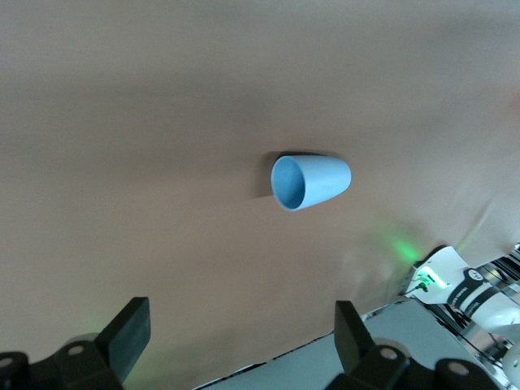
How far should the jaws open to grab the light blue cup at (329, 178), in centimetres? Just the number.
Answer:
7.1
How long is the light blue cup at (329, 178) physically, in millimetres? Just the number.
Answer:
124
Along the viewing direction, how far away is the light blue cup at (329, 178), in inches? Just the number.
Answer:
17.7
